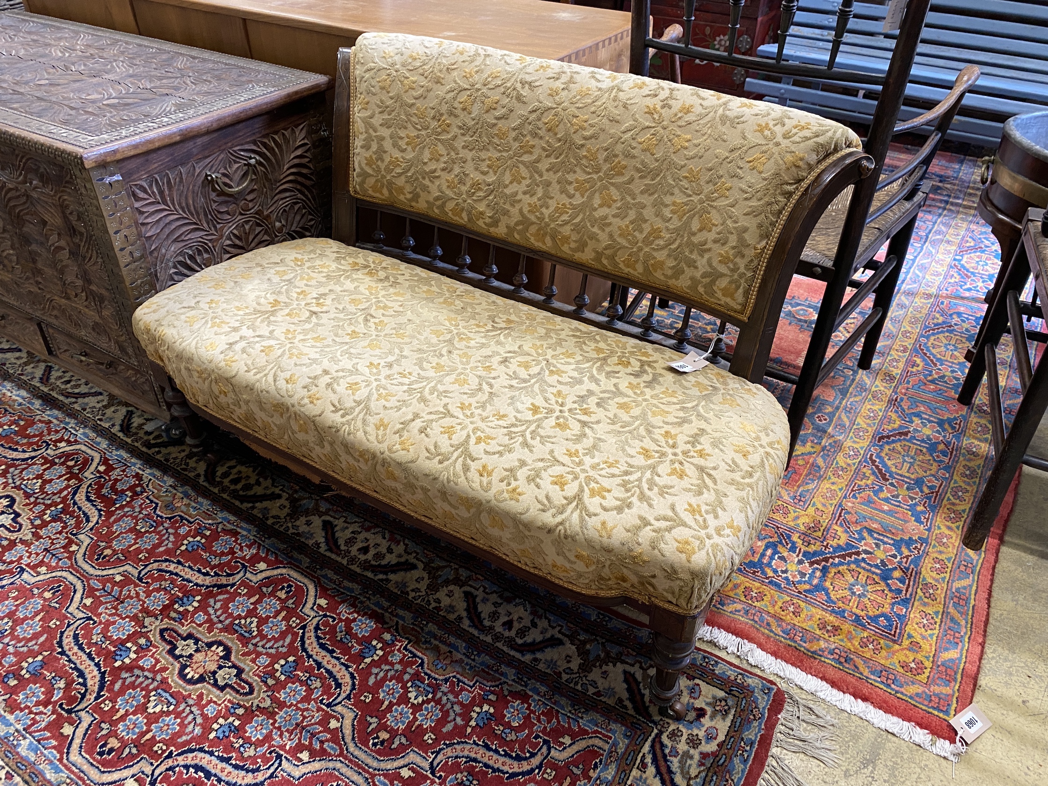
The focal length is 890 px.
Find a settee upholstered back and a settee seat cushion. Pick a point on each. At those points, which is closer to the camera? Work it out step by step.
Settee upholstered back: pixel (583, 163), depth ≈ 160.5 cm
Settee seat cushion: pixel (480, 417), depth ≈ 144.0 cm
Compare the depths: 144.0 < 160.5
Closer: settee seat cushion
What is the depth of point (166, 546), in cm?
174.2
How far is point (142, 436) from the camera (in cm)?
199.6
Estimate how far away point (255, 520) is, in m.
1.800
